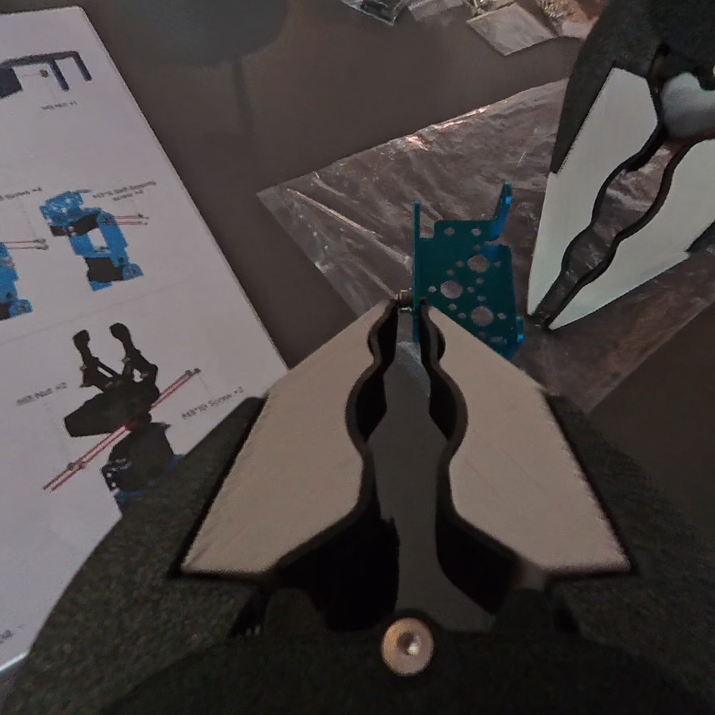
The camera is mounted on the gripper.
distance the point at [1, 285] and the point at [212, 593]
(Unit: cm)
Approximately 18.1 cm.
Say whether the point at [212, 593] sits closer to the lens than the point at [440, 50] does. True or false?
True.
How much greater is the camera distance to the point at [114, 147] than to the point at [1, 285], in cm?
Approximately 3.5 cm.
The point at [662, 414] and the point at [79, 93]: which one is nearer to the camera?
The point at [662, 414].
Can you tell if the point at [545, 385] is more than 30 cm away from the camera? True or false?
False.
Report the point-to-point distance between the point at [114, 147] and the point at [545, 385]. (Unit: cm)
Approximately 22.7 cm.
